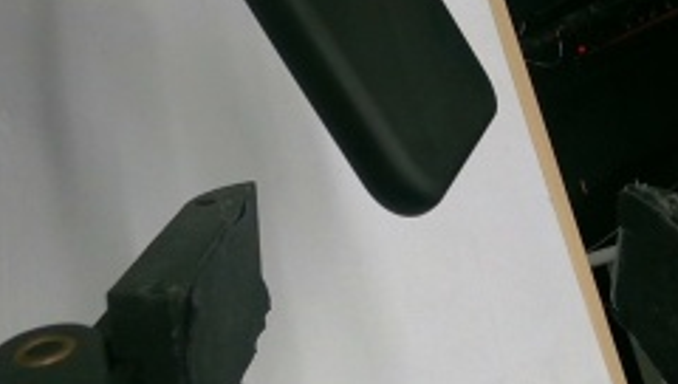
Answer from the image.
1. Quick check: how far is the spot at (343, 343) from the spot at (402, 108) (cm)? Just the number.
13.7
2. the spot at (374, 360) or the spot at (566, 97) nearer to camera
spot at (374, 360)
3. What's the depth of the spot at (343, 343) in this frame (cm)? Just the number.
24.4
